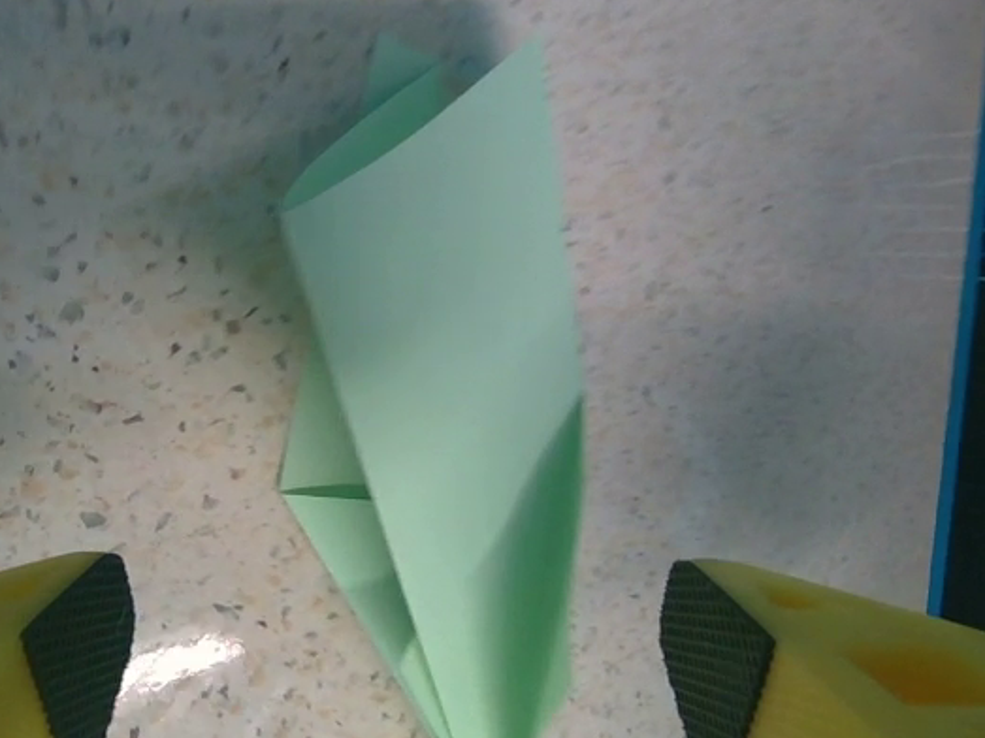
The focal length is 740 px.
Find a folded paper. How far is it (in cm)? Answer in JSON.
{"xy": [443, 398], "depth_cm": 14.2}
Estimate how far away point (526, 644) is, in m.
0.176
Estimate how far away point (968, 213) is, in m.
0.486
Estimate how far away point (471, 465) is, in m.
0.154
